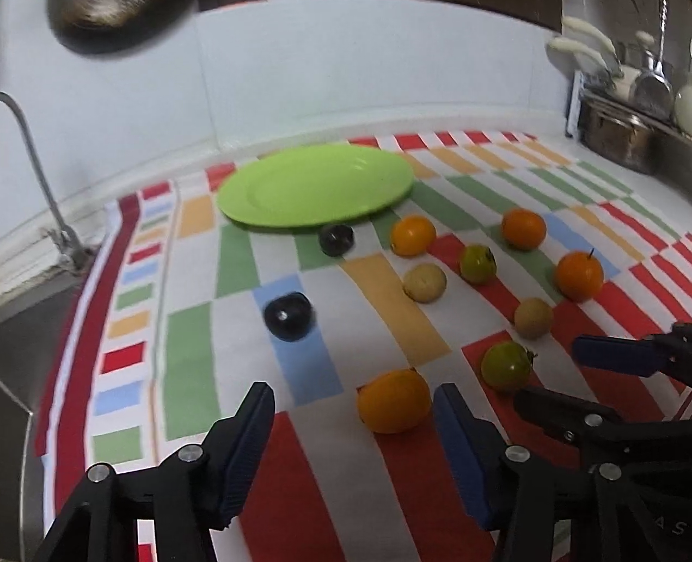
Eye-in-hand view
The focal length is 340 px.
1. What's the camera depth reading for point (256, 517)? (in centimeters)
12.3cm
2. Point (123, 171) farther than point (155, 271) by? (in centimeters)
9.9cm
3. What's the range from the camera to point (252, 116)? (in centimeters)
41.2cm
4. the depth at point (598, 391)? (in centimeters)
15.3cm
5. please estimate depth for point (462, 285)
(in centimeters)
23.3cm
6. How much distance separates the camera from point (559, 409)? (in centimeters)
10.7cm
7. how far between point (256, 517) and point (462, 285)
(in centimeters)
20.0cm
